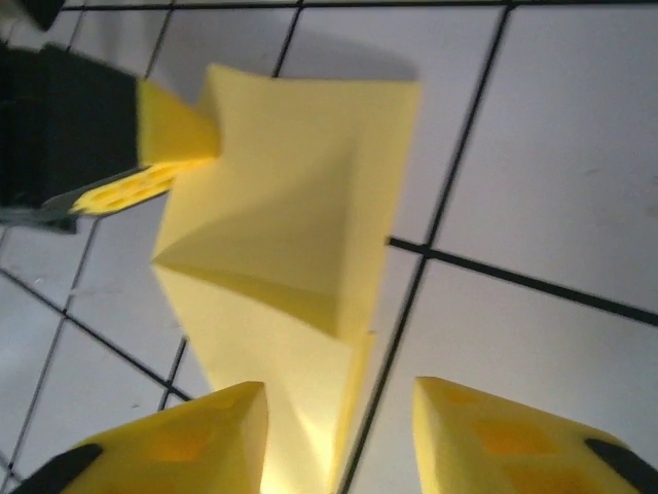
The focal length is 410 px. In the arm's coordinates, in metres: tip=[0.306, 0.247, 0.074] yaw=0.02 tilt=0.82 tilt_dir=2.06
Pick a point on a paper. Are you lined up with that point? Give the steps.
Paper: at (298, 206)
Spot straight below the gripper: (411, 383)
Gap right in the picture ≈ -0.041 m
Gap up in the picture ≈ 0.072 m
Picture right, in the arm's axes = (cos(yaw), sin(yaw)) = (cos(0.02), sin(0.02)) = (1.000, 0.020)
Picture up, in the arm's axes = (-sin(yaw), cos(yaw)) = (-0.020, 1.000)
Move = gap right · picture right + gap up · picture up = -0.041 · (1.000, 0.020) + 0.072 · (-0.020, 1.000) = (-0.042, 0.071) m
Target = tip + move = (0.306, 0.247) + (-0.042, 0.071) = (0.264, 0.318) m
Distance to move = √((-0.042)² + 0.071²) = 0.082 m
Lined up (within 0.02 m)? 0.082 ≥ 0.02, so no
